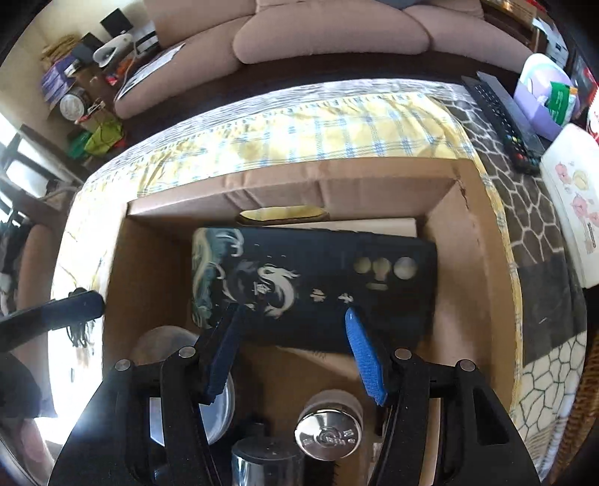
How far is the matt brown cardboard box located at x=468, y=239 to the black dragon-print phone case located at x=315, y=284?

~0.088 meters

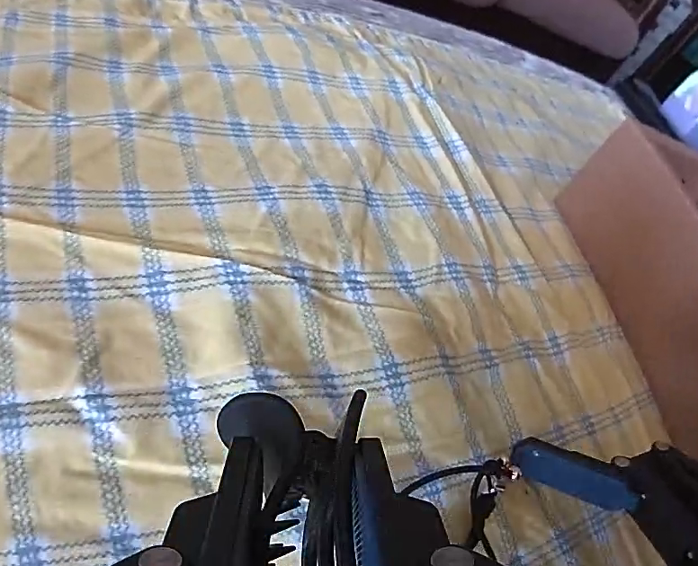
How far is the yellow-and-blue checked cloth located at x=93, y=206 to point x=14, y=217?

~0.032 meters

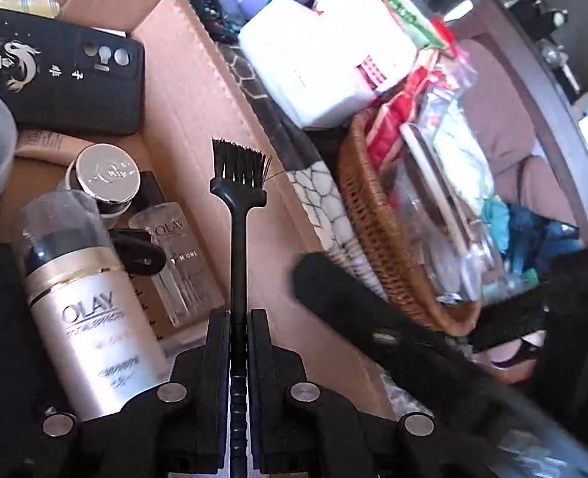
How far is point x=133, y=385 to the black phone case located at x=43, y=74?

~0.185 meters

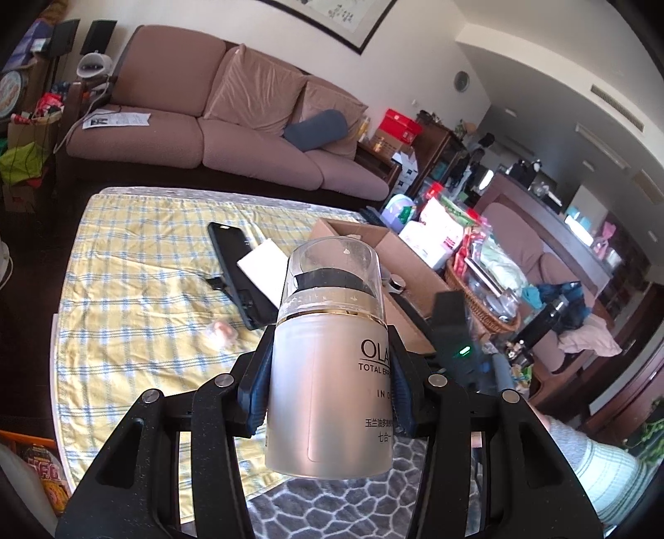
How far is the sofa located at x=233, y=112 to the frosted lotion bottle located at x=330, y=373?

~1.485 meters

